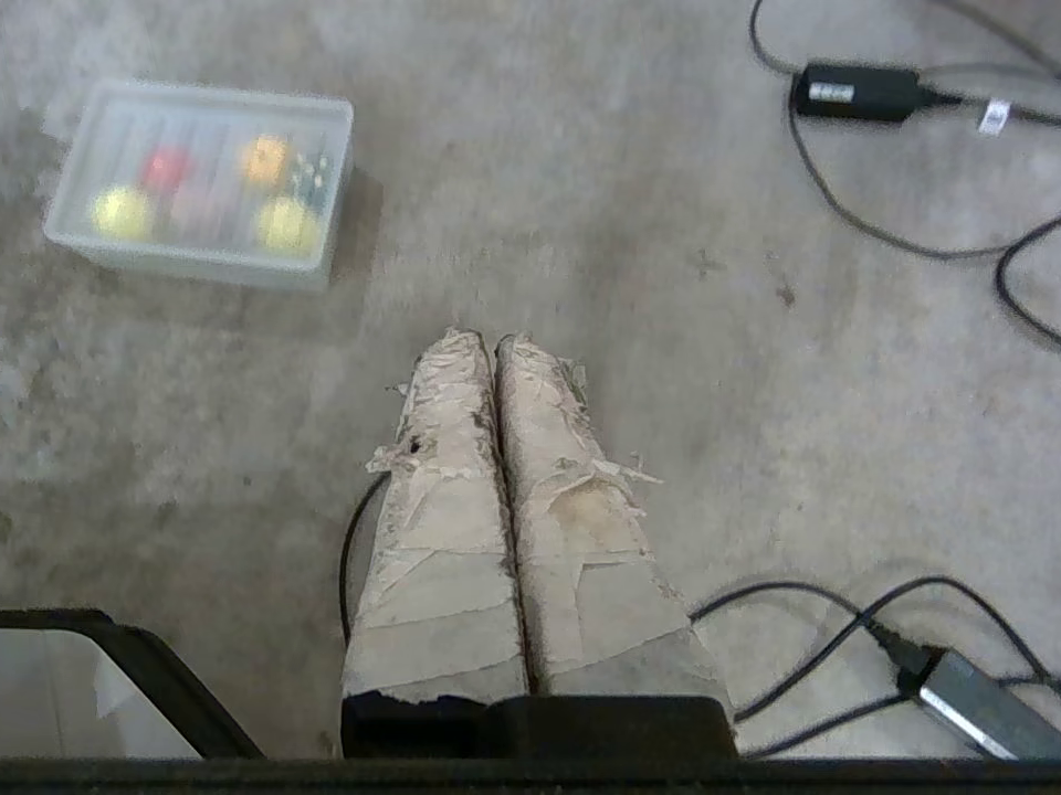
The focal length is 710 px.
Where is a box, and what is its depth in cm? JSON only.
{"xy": [206, 97], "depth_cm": 69.9}
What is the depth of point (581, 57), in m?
0.773
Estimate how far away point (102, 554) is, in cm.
65.1
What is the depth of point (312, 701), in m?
0.608
